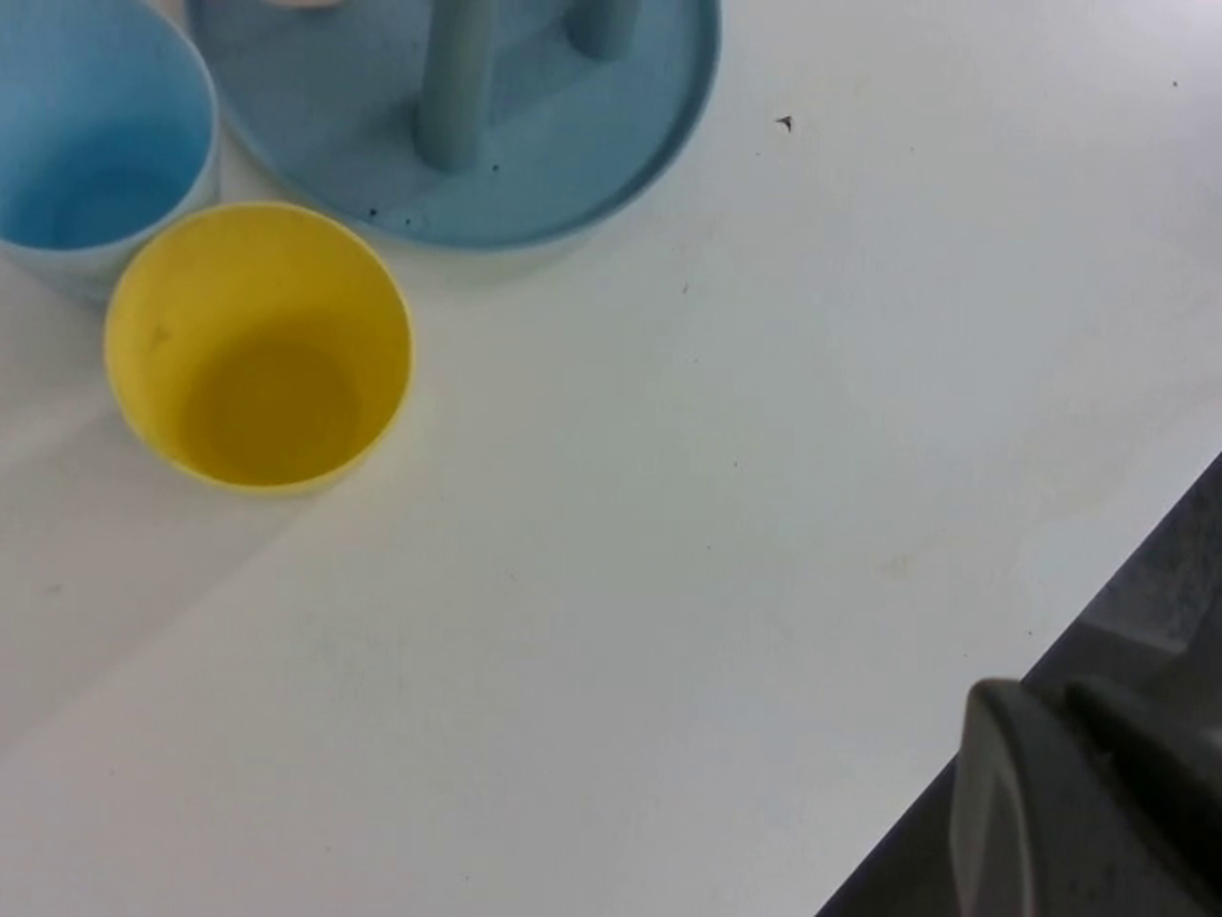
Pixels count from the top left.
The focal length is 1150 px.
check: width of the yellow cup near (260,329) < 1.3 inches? no
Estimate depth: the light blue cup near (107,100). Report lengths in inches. 13.8 inches
